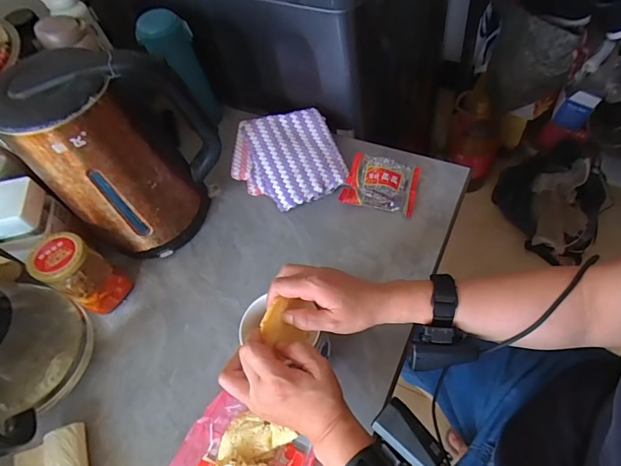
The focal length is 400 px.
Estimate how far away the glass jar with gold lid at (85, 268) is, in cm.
51.7
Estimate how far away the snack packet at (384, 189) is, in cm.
61.1
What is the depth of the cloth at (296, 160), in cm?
62.4
